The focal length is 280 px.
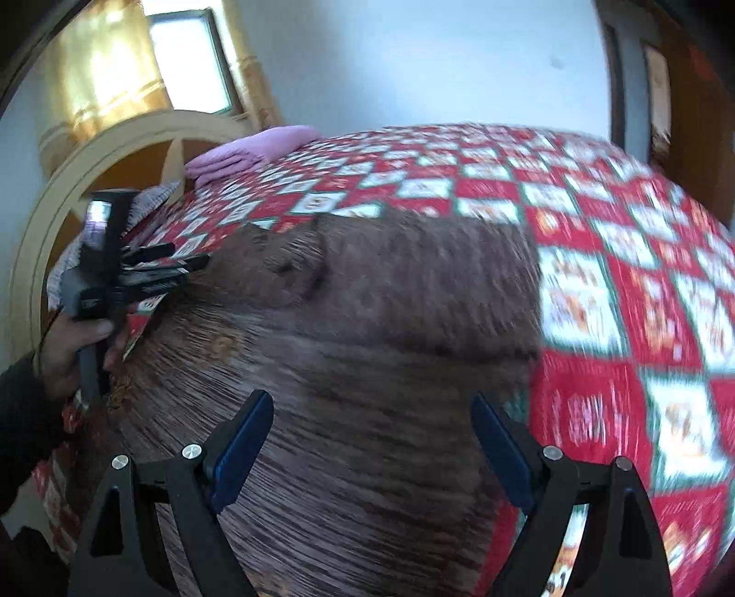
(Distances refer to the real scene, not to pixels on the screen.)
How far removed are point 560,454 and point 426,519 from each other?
0.08 m

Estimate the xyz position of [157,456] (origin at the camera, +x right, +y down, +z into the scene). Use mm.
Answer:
(-173, 114, 160)

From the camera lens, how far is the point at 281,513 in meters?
0.12

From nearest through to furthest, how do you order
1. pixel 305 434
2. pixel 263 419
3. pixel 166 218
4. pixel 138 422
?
pixel 263 419
pixel 305 434
pixel 138 422
pixel 166 218

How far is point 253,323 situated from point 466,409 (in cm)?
20.7

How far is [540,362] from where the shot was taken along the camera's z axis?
0.517 ft

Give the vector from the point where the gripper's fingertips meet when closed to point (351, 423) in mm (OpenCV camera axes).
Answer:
(-13, 27, 30)

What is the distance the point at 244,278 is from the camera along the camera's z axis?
0.32 meters

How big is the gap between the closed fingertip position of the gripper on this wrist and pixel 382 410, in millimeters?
37

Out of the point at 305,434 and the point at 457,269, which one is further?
the point at 457,269

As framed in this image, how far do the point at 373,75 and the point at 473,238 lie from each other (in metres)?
1.95

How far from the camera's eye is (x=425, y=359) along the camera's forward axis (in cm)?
17.9

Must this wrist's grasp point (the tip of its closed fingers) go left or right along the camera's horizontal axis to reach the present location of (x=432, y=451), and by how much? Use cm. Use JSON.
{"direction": "right", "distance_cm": 3.2}

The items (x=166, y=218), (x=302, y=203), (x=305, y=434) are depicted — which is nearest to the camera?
(x=305, y=434)

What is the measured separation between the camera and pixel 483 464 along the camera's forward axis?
0.403 ft

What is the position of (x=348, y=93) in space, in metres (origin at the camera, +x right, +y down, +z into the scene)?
(-0.151, -1.552, 1.516)

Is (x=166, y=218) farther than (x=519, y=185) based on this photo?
Yes

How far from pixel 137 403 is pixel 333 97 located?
2.11 metres

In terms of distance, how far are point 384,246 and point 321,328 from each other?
0.368 feet

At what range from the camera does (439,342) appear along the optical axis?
185 millimetres

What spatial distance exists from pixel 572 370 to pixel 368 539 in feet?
0.52

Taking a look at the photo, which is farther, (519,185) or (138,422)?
(519,185)

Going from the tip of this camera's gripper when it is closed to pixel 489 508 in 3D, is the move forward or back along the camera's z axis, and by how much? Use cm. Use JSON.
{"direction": "back", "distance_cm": 2.3}

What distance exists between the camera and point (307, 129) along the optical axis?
1185mm

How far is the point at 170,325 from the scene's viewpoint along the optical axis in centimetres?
28.8

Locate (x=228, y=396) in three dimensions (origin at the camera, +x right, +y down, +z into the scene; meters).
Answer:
(-0.111, 0.063, 0.196)

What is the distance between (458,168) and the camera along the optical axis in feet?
1.49
